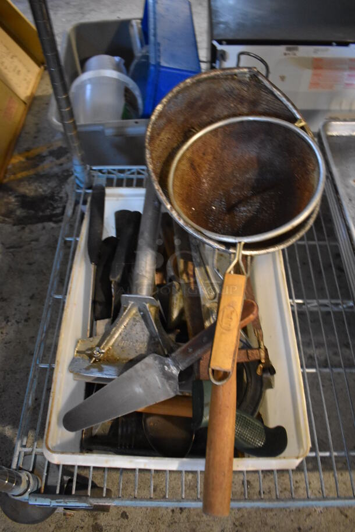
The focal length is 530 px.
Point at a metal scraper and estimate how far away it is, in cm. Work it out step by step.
Location: (139, 385)
Edges: (66, 429), (212, 341)
Size in pixels = sqrt((212 - 66)**2 + (429 - 341)**2) = 170 px
Real size ~ 20.5 cm
Depth = focal length * real size / size in pixels = 530 * 20.5 / 170 = 63.9 cm
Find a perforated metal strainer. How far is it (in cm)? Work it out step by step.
Location: (247, 180)
Edges: (167, 188), (323, 172)
Size in pixels = sqrt((323 - 167)**2 + (188 - 172)**2) = 157 px
Real size ~ 20.8 cm
Depth = focal length * real size / size in pixels = 530 * 20.8 / 157 = 70.2 cm
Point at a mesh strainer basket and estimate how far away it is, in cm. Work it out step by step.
Location: (236, 166)
Edges: (180, 84), (292, 241)
Size in pixels = sqrt((292 - 180)**2 + (241 - 84)**2) = 193 px
Real size ~ 25.2 cm
Depth = focal length * real size / size in pixels = 530 * 25.2 / 193 = 69.2 cm
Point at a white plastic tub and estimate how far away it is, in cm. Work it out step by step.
Location: (274, 339)
Edges: (57, 348), (302, 381)
Size in pixels = sqrt((302 - 57)**2 + (381 - 348)**2) = 247 px
Real size ~ 32.4 cm
Depth = focal length * real size / size in pixels = 530 * 32.4 / 247 = 69.5 cm
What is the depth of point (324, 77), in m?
0.94
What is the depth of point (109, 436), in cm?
71.9
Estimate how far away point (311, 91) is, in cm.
96.4
